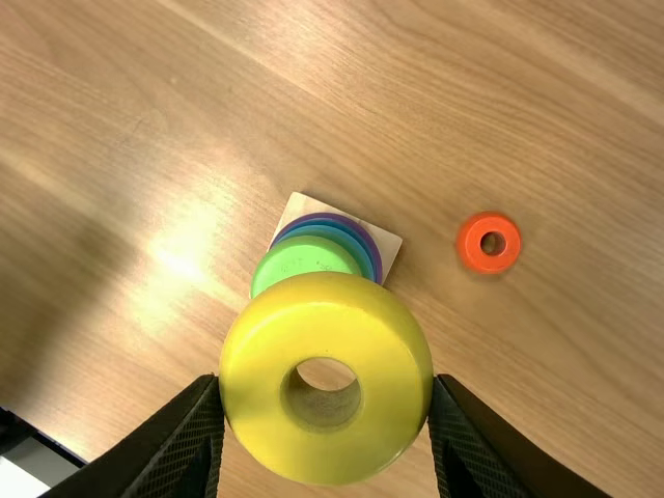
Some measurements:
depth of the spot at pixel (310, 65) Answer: Around 29.1 cm.
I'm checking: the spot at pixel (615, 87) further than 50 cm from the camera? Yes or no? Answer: No.
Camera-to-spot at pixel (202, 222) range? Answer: Around 30.5 cm.
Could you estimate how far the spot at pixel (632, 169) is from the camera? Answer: Around 28.2 cm.
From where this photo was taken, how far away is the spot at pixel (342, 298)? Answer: Around 8.7 cm.
